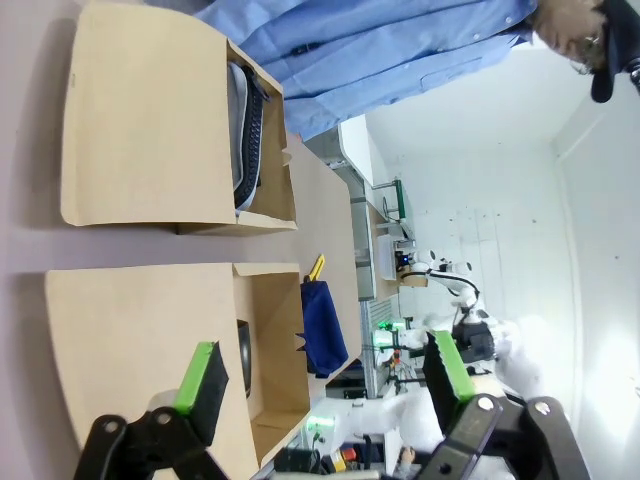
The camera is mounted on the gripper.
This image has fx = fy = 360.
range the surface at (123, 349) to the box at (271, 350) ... 33.3 cm
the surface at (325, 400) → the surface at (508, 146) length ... 314.2 cm
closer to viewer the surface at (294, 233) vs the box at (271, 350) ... the box at (271, 350)
